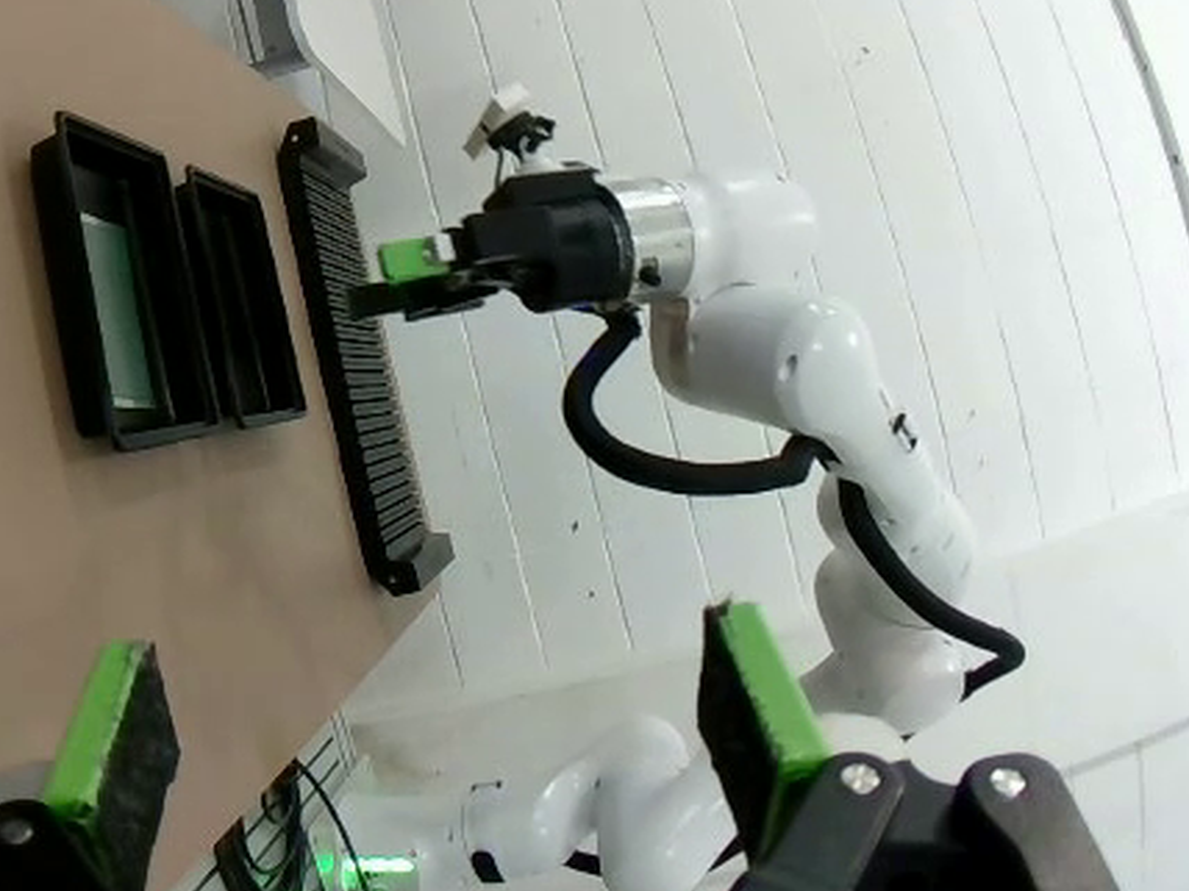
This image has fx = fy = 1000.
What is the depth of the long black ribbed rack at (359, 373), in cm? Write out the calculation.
Actual size ≈ 47.4 cm
Edge pixels: (306, 118), (414, 591)
Apparent size = sqrt((414 - 306)^2 + (591 - 118)^2) = 485 px
Distance from the camera = focal length * actual size / apparent size = 1000 * 47.4 / 485 = 97.7 cm
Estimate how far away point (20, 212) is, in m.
0.498
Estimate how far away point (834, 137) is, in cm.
202.0
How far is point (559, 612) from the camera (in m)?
2.070
